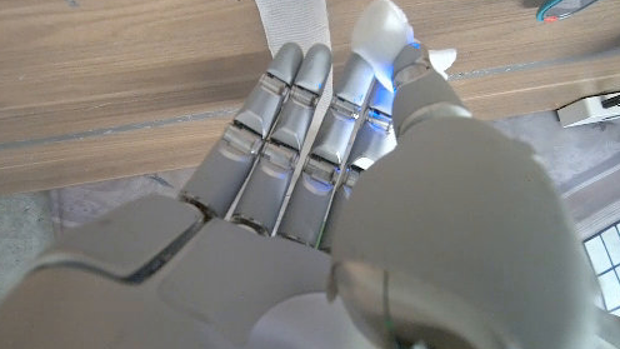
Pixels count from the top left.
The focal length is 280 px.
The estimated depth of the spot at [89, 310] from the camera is 2 inches.
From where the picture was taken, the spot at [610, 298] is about 25 inches away.
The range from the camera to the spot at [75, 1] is 7 inches.
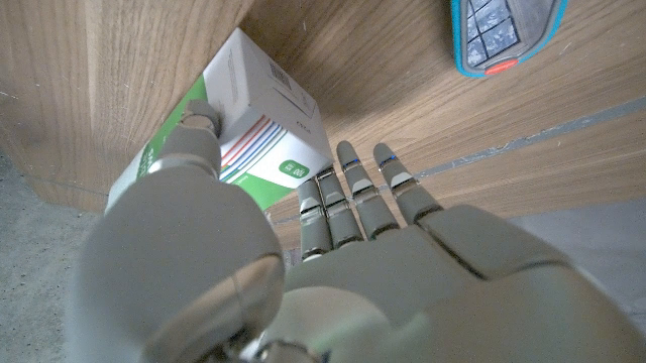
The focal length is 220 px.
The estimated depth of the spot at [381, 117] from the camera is 9 inches.
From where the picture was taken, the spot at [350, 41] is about 6 inches away.
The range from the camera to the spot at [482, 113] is 8 inches.
